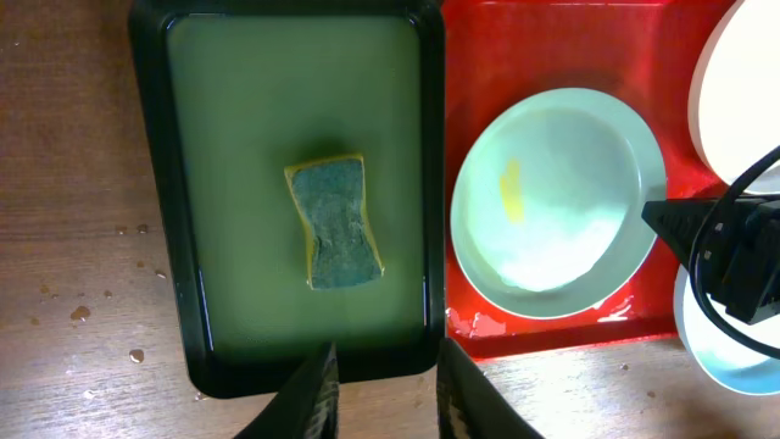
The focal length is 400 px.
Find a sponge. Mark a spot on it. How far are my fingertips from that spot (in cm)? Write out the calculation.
Where the fingertips would meet: at (389, 360), depth ~ 9.5 cm
Sponge: at (326, 182), depth ~ 27.4 cm
Ahead = object depth - fingertip depth = 27.4 - 9.5 = 17.9 cm
Right of the fingertips ~ -4.5 cm
Down from the fingertips ~ -6.0 cm
Total distance = sqrt(ahead**2 + right**2 + down**2) = sqrt(17.9**2 + (-4.5)**2 + (-6.0)**2) = 19.4 cm
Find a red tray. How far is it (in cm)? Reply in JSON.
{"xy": [529, 46], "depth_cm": 30.1}
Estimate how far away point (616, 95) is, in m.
0.322
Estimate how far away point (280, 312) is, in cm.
31.3
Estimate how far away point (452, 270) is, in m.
0.330
